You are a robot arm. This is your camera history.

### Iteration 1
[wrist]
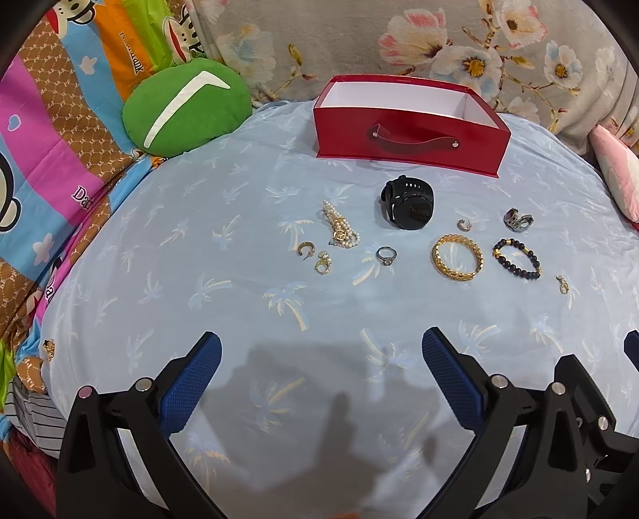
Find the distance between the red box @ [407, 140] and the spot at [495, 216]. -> Roughly 6.9 inches.
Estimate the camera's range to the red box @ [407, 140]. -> Roughly 13.1 inches.

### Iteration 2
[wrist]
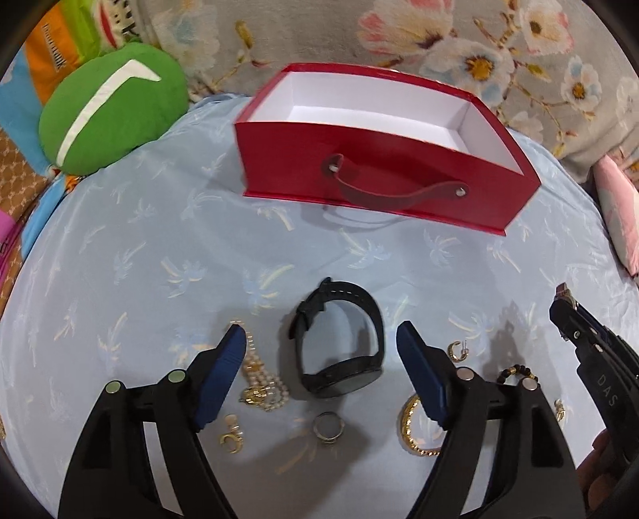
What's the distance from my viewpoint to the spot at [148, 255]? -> Roughly 8.1 inches.
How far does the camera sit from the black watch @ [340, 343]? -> Roughly 6.7 inches.
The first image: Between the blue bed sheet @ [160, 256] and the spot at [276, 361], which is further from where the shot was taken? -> The blue bed sheet @ [160, 256].

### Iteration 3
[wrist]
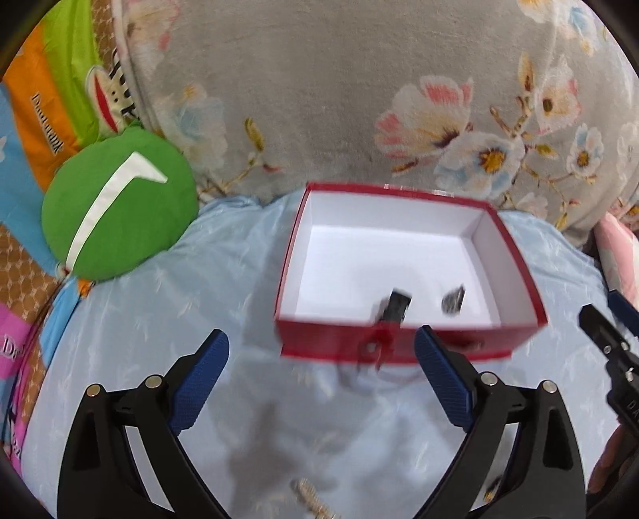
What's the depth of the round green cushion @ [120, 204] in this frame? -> Roughly 13.1 inches.
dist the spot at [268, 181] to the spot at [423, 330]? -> Roughly 17.7 inches.

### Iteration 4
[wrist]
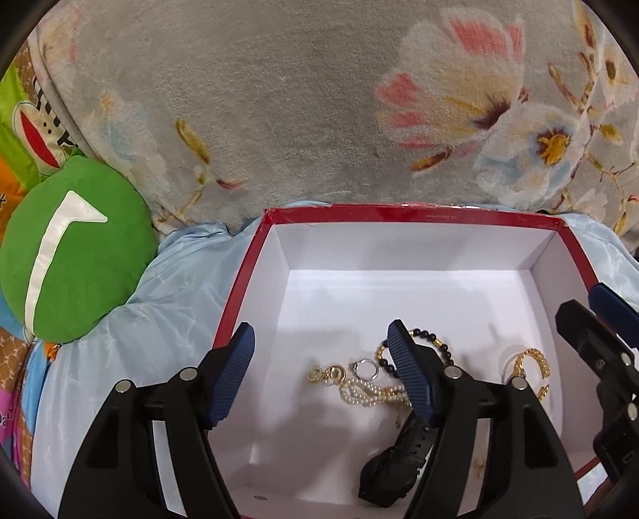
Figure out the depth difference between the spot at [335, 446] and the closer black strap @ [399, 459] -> Roughly 1.5 inches.
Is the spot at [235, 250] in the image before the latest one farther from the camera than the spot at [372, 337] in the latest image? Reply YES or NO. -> YES.
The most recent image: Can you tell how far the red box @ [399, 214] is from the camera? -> Roughly 8.1 inches.
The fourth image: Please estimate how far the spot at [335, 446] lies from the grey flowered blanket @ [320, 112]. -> Roughly 12.3 inches.
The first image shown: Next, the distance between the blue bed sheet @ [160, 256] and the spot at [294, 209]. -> Roughly 7.5 inches.
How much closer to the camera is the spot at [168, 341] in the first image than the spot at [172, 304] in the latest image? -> 2.5 inches.
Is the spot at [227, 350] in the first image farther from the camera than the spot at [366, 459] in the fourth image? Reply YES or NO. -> YES.
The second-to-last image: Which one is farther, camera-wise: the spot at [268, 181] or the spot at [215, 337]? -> The spot at [268, 181].
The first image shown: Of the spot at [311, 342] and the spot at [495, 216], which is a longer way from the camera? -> The spot at [495, 216].
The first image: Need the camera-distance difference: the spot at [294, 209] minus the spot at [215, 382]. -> Roughly 5.1 inches.
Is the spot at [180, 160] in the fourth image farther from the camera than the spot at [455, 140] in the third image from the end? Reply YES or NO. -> NO.
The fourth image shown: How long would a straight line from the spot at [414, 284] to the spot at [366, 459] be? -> Roughly 7.1 inches.
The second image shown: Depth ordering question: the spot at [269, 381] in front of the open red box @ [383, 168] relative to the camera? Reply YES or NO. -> YES.
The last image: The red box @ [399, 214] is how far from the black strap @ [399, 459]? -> Roughly 7.7 inches.
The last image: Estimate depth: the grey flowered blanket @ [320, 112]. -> Roughly 8.8 inches.
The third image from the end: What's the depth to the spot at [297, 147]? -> Roughly 8.0 inches.
